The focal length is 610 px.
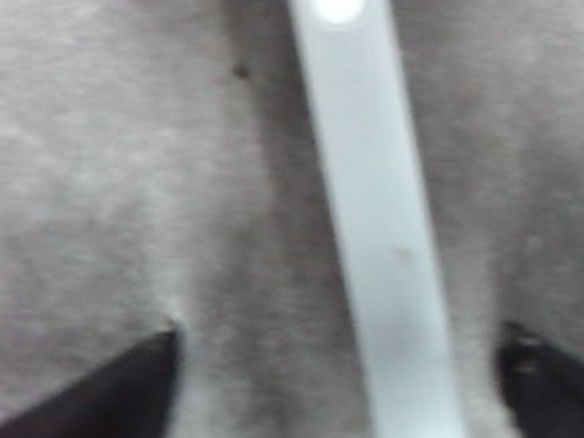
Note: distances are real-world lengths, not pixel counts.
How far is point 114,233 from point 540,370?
3.61 inches

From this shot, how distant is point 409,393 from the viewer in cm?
10.9

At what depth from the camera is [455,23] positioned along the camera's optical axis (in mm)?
134

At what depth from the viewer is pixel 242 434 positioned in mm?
132

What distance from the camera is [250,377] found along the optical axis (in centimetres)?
13.3

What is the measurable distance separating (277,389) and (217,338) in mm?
17

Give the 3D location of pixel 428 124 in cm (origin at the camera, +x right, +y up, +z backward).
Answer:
(3.0, 2.1, -13.3)

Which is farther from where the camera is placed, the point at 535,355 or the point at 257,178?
the point at 257,178

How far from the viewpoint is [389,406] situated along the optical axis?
0.109m

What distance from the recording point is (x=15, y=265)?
0.137 m

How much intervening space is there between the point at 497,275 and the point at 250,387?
0.195ft

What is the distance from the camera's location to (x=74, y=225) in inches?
5.40

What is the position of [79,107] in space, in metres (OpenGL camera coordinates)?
(-0.046, 0.025, -0.139)

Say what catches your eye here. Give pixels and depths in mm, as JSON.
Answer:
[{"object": "handle", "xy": [365, 196], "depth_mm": 110}]

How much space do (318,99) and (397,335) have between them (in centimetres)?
4.6

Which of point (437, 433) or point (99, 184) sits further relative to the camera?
point (99, 184)

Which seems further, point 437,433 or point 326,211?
point 326,211

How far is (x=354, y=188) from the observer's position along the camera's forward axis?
11.0cm
